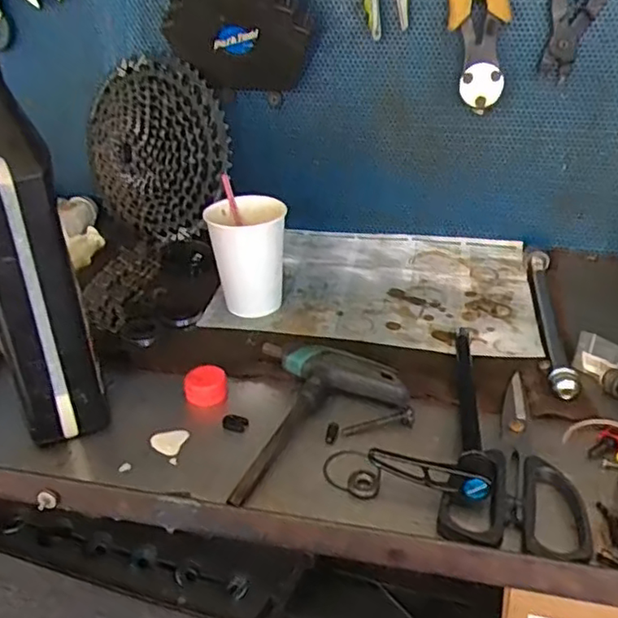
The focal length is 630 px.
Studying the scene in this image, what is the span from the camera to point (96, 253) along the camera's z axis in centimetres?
68.0

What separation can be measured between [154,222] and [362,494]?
422mm

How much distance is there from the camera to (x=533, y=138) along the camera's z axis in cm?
62.4

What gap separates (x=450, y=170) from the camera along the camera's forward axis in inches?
26.35

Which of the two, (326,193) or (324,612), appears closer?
(324,612)

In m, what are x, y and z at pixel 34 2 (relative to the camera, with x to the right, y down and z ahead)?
(-0.288, -0.322, 0.662)

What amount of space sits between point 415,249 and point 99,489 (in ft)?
1.399

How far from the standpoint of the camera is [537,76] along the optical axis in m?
0.593

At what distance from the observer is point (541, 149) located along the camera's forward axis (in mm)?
627

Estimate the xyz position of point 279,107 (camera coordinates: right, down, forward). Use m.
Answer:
(-0.031, -0.208, 0.652)

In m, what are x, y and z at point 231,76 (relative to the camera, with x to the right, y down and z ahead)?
(-0.077, -0.231, 0.626)

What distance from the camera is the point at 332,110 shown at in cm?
64.4

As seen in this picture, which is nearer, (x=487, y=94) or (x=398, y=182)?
(x=487, y=94)

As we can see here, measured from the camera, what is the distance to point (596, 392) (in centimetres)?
48.0

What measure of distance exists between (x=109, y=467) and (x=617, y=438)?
0.339 meters

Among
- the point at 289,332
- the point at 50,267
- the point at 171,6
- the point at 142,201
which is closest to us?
the point at 50,267

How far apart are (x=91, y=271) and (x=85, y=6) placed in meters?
0.288

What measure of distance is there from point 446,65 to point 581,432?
0.368 meters

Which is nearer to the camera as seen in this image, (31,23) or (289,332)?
(289,332)

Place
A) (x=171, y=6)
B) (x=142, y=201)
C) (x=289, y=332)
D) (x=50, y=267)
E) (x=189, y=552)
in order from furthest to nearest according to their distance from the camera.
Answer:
(x=142, y=201) > (x=171, y=6) > (x=289, y=332) > (x=189, y=552) > (x=50, y=267)

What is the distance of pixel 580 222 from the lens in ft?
2.157

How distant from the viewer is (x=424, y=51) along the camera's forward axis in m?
0.607

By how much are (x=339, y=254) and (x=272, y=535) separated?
1.249 ft
